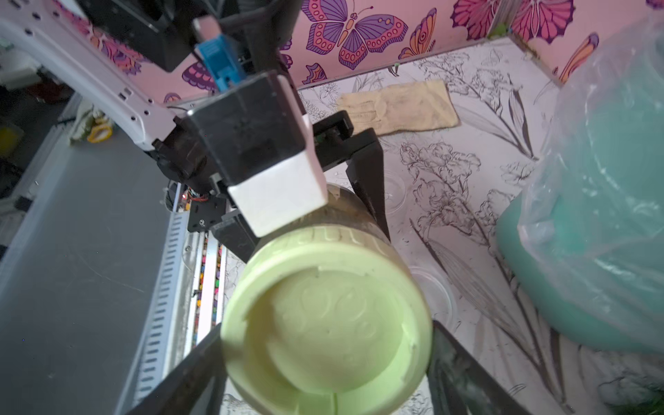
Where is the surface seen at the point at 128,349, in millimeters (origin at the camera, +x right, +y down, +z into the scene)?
(-318, 220, 376)

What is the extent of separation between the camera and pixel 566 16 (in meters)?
0.477

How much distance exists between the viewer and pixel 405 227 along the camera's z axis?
15.55 inches

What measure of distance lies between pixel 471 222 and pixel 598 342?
0.592 feet

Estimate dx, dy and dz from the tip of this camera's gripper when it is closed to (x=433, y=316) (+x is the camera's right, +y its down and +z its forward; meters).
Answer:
(0.151, 0.098, 0.234)

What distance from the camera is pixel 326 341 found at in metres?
0.092

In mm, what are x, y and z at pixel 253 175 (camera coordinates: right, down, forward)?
(-28, -10, 89)

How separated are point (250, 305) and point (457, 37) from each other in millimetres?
822

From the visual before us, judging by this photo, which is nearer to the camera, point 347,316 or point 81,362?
point 347,316

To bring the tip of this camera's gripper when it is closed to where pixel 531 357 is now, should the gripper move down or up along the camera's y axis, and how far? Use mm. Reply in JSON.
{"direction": "down", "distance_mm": 129}

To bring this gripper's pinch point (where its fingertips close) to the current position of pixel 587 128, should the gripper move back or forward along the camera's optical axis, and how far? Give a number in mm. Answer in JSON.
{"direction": "forward", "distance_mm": 66}

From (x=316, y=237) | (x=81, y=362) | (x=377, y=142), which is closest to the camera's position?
(x=316, y=237)

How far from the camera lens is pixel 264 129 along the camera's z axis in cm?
8.4

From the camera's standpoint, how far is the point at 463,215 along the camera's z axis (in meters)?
0.388

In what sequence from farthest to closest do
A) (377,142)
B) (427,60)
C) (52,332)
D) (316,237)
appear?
(427,60) → (52,332) → (377,142) → (316,237)

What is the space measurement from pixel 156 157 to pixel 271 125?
0.379 m

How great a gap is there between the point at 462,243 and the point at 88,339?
0.636 metres

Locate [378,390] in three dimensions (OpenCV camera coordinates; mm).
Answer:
(20, 67, 90)

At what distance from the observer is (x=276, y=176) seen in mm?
90

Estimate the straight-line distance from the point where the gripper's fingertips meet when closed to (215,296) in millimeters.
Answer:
364

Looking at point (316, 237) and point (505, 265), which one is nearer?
point (316, 237)

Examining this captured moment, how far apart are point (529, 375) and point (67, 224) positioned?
868mm

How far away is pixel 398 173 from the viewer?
0.446 m

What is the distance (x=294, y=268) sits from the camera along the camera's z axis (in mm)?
78

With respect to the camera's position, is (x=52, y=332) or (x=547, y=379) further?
(x=52, y=332)

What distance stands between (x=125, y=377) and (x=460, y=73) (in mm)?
839

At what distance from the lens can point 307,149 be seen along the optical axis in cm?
9.0
